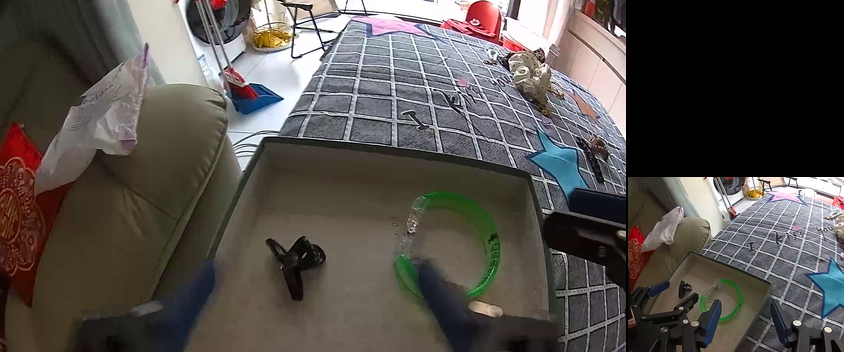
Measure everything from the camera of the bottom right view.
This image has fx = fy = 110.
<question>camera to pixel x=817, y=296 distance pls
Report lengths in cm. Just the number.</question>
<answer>14.5</answer>
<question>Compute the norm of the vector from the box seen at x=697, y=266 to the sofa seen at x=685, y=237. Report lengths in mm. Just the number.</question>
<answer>304</answer>
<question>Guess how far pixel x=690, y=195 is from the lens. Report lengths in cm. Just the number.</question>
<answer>76.0</answer>
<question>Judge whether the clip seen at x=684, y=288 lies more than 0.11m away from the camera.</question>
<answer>yes</answer>
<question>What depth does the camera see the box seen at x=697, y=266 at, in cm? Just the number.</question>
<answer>24.7</answer>
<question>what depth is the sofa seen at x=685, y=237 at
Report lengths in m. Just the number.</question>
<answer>0.475</answer>
